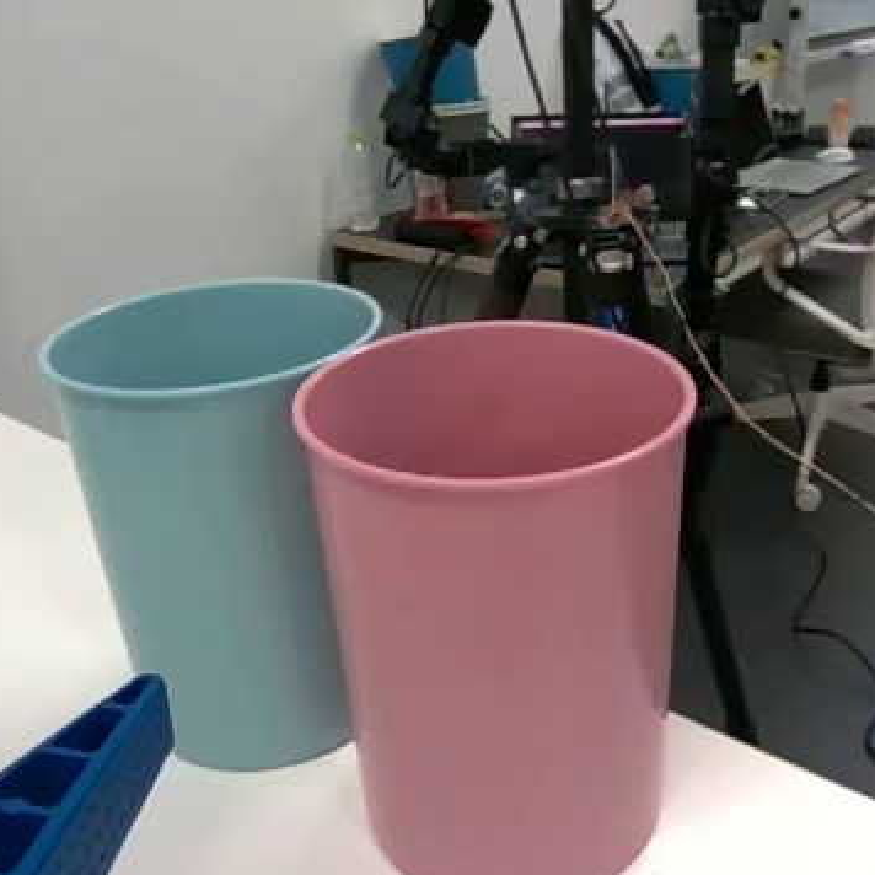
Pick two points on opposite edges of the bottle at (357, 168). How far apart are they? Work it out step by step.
Actual size ≈ 20.9 cm
Edges: (357, 131), (357, 232)
Size in pixels = 232 − 131 = 101 px
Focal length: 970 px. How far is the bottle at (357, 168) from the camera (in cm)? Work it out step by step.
Distance from the camera = focal length × actual size / size in pixels = 970 × 20.9 / 101 = 200.7 cm
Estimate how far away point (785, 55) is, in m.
2.998
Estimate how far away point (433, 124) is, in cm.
108.1
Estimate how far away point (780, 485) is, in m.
2.460
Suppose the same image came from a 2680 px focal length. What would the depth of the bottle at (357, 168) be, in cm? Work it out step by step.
Distance from the camera = focal length × actual size / size in pixels = 2680 × 20.9 / 101 = 554.6 cm
